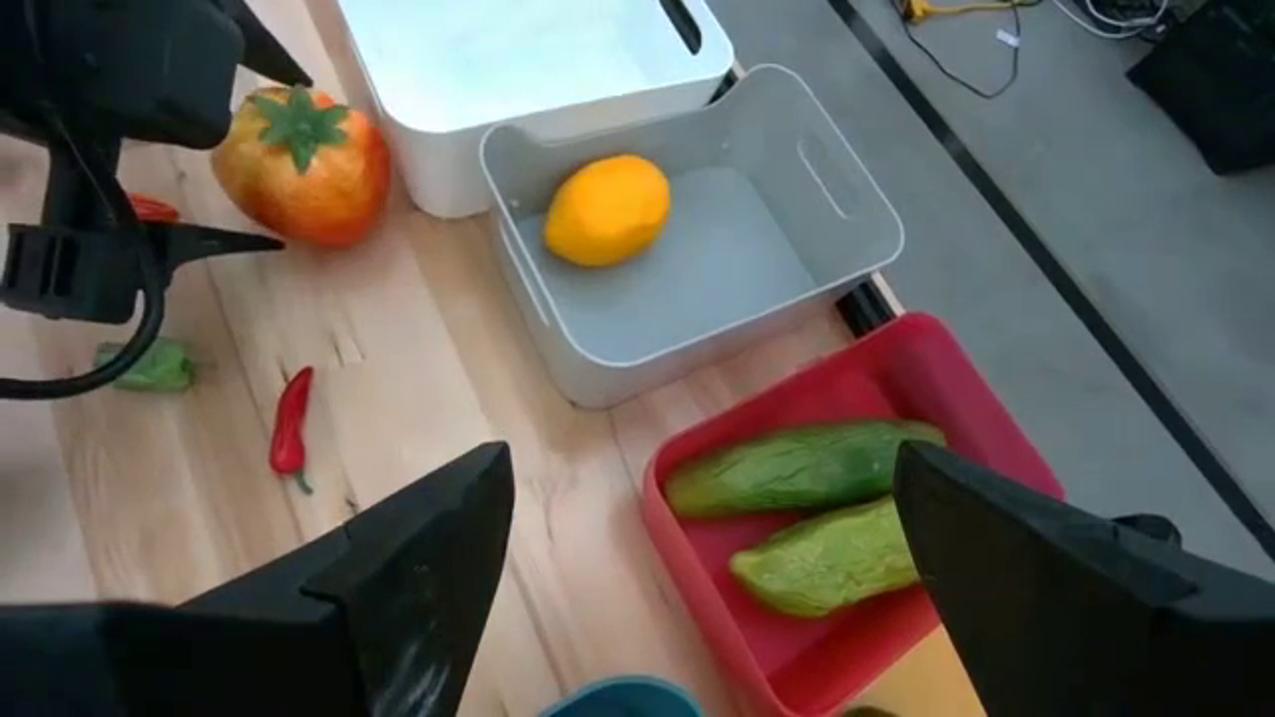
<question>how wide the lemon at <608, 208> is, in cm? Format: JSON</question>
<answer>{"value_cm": 6.6}</answer>
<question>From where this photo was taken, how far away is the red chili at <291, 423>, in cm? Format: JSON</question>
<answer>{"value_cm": 30.4}</answer>
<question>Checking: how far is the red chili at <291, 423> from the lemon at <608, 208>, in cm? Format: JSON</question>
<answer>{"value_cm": 18.8}</answer>
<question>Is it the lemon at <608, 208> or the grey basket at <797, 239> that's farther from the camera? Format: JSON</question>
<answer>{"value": "grey basket"}</answer>
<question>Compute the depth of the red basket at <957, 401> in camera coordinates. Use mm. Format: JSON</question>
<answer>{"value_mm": 345}</answer>
